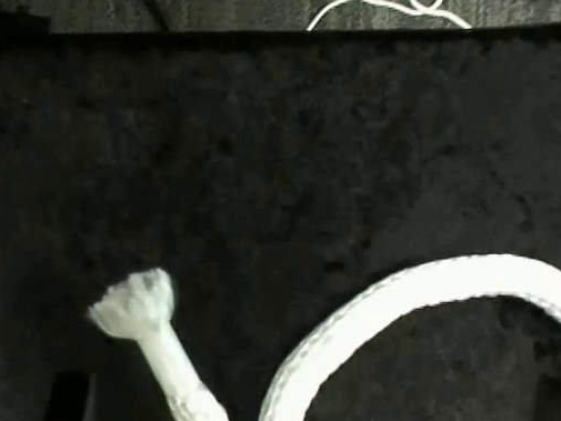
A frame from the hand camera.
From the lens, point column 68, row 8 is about 108.4 cm away.
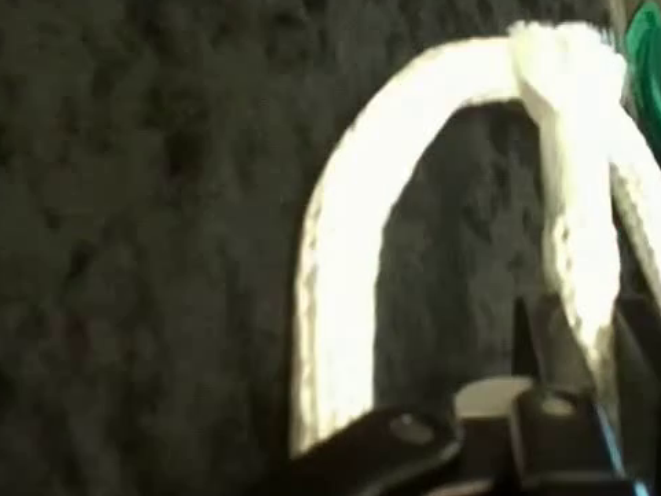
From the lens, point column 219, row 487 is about 14.8 cm away.
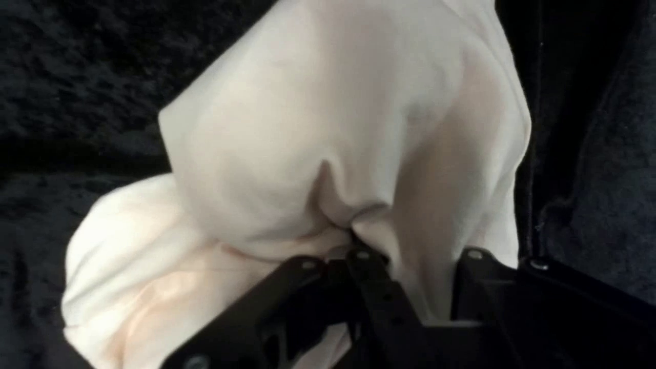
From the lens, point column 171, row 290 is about 14.1 cm away.
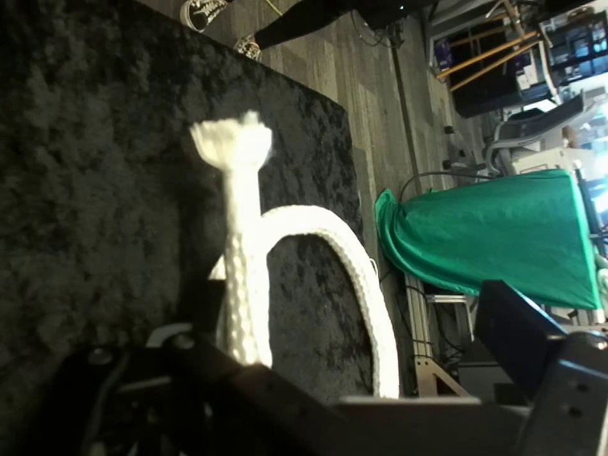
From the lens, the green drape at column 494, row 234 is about 175.3 cm away.
